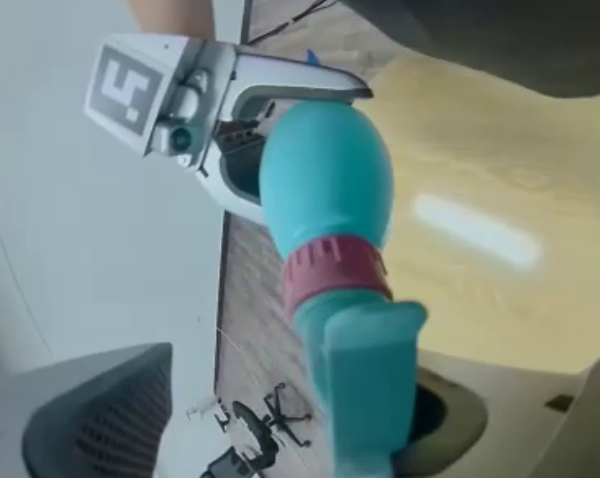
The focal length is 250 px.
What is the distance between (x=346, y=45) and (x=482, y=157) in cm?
154.5

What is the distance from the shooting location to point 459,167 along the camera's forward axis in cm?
44.6

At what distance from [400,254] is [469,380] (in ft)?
1.10

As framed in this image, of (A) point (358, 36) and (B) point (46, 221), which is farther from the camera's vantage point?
(B) point (46, 221)

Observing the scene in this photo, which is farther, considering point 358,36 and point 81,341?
point 81,341

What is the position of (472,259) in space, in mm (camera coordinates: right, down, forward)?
(347, 45, 459)

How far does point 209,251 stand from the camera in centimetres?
328.3

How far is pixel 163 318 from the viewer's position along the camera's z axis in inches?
128.72

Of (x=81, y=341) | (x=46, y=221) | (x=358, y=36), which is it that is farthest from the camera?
(x=81, y=341)

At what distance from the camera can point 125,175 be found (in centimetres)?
212.4

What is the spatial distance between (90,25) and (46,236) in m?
2.15

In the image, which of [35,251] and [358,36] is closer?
[358,36]

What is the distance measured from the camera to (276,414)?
2726 millimetres

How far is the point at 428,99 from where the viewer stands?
45.4cm

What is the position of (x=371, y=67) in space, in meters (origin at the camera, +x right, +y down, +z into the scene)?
(0.475, -1.053, 1.339)

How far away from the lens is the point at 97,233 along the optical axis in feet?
7.11

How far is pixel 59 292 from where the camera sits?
209.3 cm

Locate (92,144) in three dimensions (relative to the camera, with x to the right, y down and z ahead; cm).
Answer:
(-196.8, -89.4, 177.5)

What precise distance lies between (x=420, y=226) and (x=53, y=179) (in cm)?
288.5

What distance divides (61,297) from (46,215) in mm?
1074

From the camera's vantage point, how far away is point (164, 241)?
108.90 inches

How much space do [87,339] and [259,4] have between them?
4.74m

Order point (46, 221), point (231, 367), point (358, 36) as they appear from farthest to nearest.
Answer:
point (231, 367)
point (46, 221)
point (358, 36)
